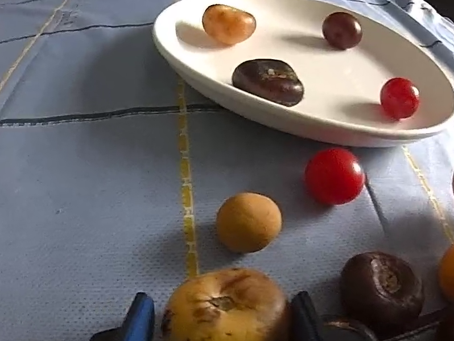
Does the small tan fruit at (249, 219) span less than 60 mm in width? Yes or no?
yes

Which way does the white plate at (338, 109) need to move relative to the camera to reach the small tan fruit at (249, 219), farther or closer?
closer

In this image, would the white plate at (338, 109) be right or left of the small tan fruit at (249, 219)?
right

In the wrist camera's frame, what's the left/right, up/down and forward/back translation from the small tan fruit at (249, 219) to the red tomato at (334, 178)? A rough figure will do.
right 46 mm / up 21 mm / forward 20 mm

